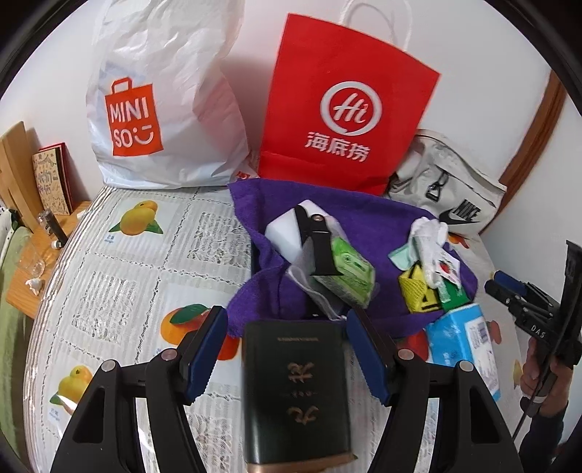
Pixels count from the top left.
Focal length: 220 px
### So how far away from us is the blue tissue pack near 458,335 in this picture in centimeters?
Looking through the camera, the blue tissue pack near 458,335 is about 19.6cm away.

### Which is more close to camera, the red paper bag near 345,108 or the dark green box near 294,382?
Of the dark green box near 294,382 and the red paper bag near 345,108, the one nearer the lens is the dark green box.

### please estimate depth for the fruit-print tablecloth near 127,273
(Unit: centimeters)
The depth at the fruit-print tablecloth near 127,273 is 21.2cm.

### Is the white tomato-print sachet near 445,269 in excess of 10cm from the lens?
Yes.

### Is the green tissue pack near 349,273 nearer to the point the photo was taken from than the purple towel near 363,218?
Yes.

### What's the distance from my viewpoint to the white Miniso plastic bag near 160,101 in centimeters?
The white Miniso plastic bag near 160,101 lies at roughly 16.5cm from the camera.

